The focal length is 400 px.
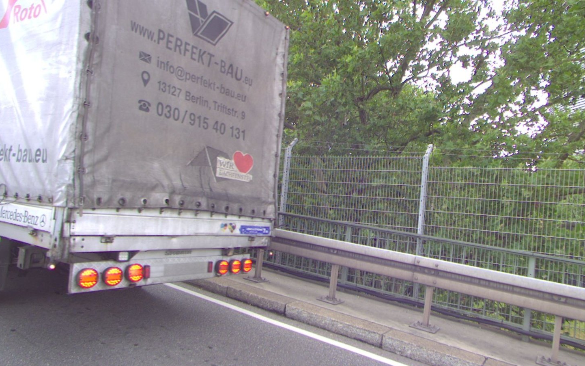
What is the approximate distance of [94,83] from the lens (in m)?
2.92

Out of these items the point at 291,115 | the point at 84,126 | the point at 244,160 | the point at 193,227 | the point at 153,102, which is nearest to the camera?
the point at 84,126

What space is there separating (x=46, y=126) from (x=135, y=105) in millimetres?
606

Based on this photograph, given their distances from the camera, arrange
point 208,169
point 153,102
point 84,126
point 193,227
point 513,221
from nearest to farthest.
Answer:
point 84,126
point 153,102
point 193,227
point 208,169
point 513,221

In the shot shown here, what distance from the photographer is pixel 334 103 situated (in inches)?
298

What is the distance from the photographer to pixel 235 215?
13.3 feet

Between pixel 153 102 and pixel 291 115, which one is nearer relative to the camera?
pixel 153 102

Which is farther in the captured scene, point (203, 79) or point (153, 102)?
point (203, 79)

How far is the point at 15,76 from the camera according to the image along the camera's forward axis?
135 inches

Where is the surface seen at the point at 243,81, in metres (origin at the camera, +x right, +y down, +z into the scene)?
(-0.49, -0.99, 4.18)

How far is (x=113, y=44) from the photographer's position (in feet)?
9.94

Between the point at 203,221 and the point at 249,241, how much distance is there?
2.17ft

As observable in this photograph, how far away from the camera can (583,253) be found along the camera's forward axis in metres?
4.66

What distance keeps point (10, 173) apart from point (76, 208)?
1023mm

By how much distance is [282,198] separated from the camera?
4.56 meters

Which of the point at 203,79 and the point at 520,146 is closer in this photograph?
the point at 203,79

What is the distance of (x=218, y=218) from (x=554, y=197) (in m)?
4.71

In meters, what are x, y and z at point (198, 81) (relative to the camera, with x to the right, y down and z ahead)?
(-0.85, -0.89, 3.78)

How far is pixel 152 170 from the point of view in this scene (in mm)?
3368

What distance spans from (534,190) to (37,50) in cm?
581

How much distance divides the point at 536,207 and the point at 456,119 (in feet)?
9.02

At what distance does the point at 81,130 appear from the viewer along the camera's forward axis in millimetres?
2886

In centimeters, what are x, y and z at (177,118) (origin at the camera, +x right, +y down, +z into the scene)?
(-98, -53, 358)
